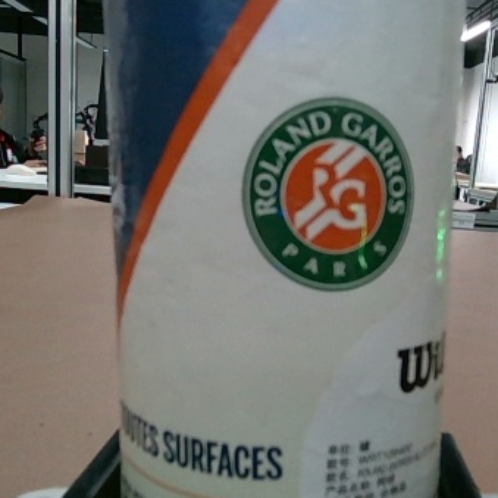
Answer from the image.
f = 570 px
wrist view, fingers at the can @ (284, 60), up or down? up
